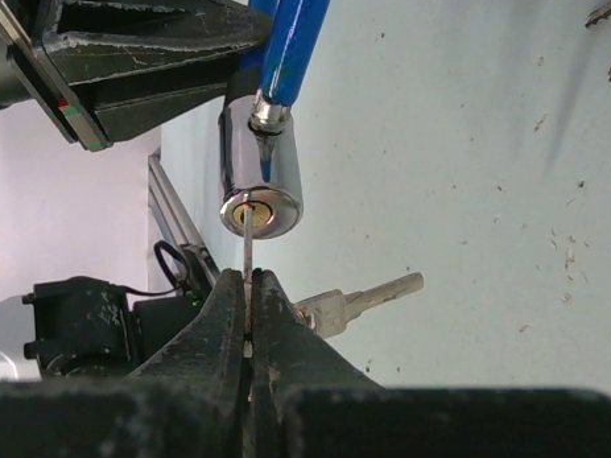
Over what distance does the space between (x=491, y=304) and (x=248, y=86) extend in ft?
0.350

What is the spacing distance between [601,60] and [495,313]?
0.084 m

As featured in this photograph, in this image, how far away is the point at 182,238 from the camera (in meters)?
0.596

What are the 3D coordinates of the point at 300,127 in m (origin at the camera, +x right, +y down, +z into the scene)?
(-0.004, -0.056, 0.314)

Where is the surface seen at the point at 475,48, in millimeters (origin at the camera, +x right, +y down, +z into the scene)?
(55, -59, 189)

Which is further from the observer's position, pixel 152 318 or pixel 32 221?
pixel 32 221

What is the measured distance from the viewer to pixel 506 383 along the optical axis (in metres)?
0.192

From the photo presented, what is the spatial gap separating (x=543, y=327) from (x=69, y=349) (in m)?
0.349

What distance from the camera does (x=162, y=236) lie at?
0.695 metres

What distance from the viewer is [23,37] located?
19.4 cm

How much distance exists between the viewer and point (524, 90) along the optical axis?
173 millimetres

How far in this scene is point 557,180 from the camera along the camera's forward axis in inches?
6.54

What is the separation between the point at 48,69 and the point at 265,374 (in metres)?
0.168

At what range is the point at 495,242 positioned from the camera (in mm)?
190

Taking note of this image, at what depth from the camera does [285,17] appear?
13.8cm

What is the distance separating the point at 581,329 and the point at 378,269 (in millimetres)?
102

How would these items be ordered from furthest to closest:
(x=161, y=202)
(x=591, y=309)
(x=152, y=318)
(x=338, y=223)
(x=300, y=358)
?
1. (x=161, y=202)
2. (x=152, y=318)
3. (x=338, y=223)
4. (x=591, y=309)
5. (x=300, y=358)

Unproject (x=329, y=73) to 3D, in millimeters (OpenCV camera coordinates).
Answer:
(11, -77, 279)

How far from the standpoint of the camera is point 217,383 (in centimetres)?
7.6

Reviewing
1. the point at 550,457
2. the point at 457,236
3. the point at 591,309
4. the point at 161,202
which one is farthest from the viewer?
the point at 161,202

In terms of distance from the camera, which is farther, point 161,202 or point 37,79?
point 161,202

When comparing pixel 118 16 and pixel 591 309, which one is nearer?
pixel 591 309

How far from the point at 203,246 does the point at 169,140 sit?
0.506 feet
